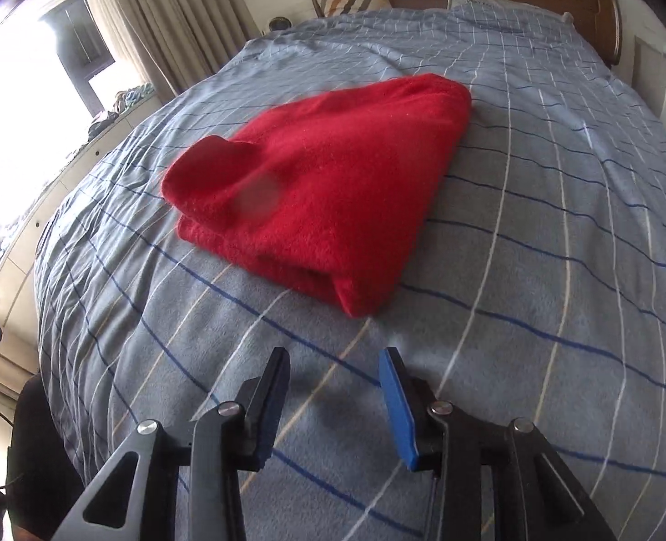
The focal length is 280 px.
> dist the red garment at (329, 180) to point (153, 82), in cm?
202.9 centimetres
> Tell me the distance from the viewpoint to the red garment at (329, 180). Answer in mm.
144 millimetres
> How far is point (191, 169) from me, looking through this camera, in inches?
6.6 inches
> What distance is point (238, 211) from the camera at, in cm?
15.6 centimetres
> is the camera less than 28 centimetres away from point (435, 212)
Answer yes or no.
yes
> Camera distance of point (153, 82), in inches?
49.3 inches
